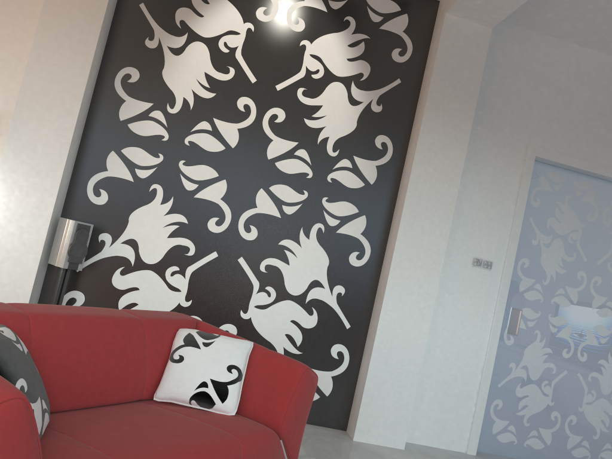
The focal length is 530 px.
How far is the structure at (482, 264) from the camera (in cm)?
428.4
